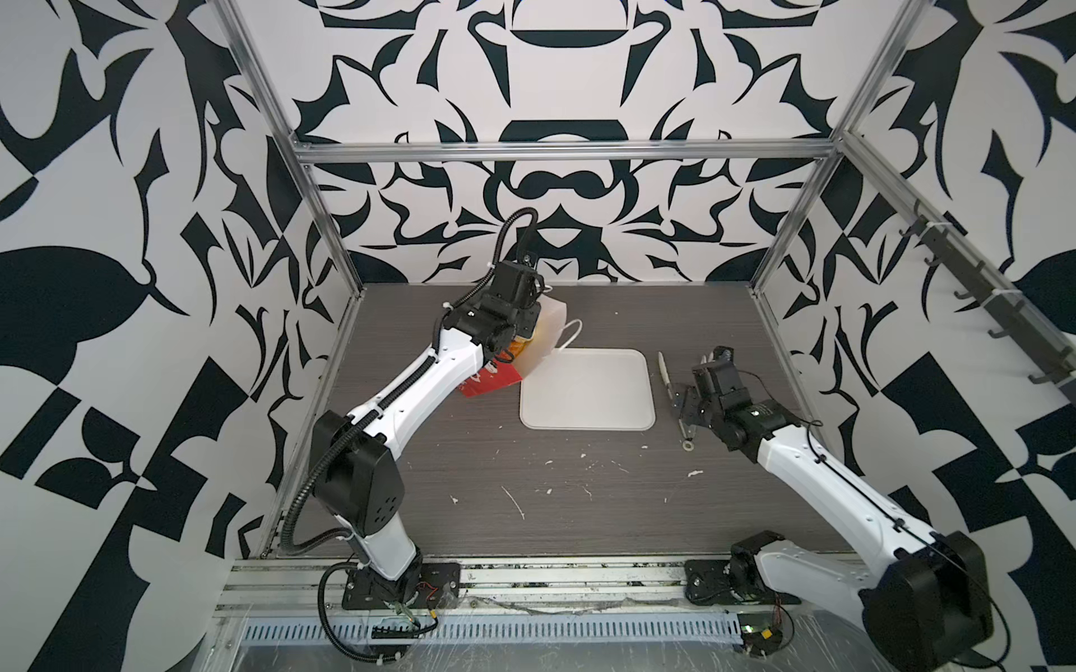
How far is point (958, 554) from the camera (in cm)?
40.5
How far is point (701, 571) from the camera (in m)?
0.760
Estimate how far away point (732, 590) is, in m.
0.734
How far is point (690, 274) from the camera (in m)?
1.261
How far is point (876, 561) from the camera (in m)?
0.433
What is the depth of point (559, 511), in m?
0.837
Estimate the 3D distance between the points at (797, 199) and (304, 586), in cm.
135.1
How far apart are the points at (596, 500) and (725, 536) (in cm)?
25.3
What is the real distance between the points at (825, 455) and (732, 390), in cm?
14.8
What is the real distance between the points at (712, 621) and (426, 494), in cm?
56.2
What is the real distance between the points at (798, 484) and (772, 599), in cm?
35.7
